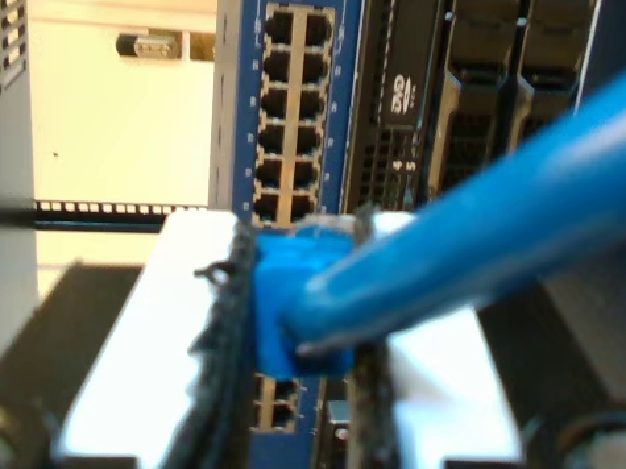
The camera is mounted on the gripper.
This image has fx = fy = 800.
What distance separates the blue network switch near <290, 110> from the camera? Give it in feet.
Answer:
around 1.0 feet
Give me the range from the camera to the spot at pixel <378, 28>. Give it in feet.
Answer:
around 1.0 feet
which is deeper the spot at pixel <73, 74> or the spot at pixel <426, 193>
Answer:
the spot at pixel <73, 74>
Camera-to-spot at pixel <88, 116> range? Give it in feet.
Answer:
around 9.0 feet
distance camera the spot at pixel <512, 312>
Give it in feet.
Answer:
around 0.3 feet
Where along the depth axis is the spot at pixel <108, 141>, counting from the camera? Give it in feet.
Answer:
around 9.0 feet
